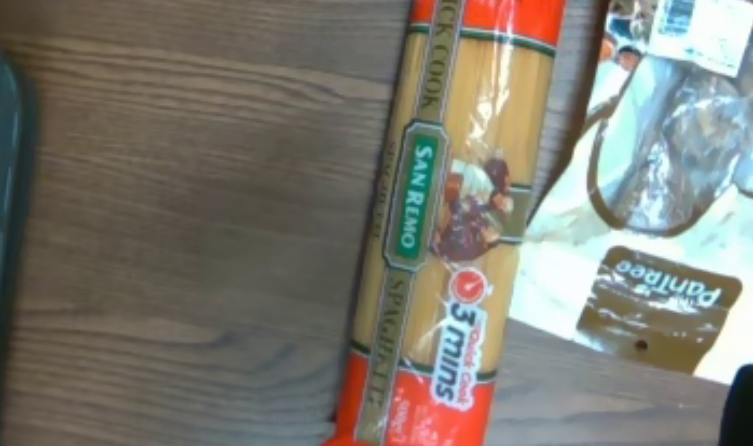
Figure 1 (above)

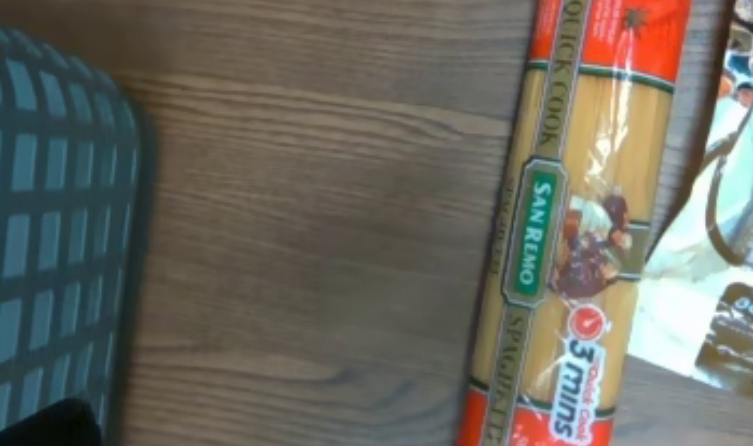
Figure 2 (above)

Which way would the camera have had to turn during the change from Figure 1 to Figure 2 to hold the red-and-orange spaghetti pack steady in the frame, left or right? right
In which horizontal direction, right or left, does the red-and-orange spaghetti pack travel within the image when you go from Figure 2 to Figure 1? left
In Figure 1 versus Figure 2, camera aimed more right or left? right
